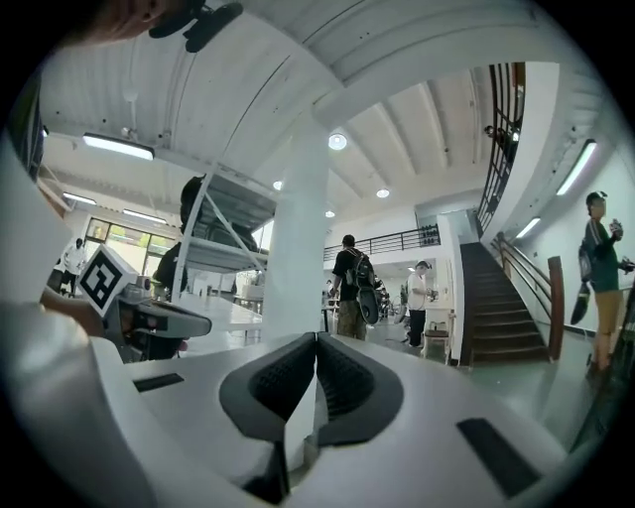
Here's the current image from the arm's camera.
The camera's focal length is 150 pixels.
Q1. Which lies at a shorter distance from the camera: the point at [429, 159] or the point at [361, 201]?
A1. the point at [429, 159]

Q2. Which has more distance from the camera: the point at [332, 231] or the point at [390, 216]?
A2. the point at [332, 231]

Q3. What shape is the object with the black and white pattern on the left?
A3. It looks like a cube with flat, square faces.

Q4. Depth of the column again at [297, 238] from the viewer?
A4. 0.74 meters

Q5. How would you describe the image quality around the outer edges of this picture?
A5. Dark and heavily distorted, fisheye style

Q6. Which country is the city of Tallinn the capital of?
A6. Estonia

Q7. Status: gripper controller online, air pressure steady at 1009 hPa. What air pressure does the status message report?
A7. The status message reports an air pressure of 1009 hPa.

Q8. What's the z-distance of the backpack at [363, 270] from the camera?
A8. 1.76 meters

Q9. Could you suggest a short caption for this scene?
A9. A gripper's view of a busy white hall

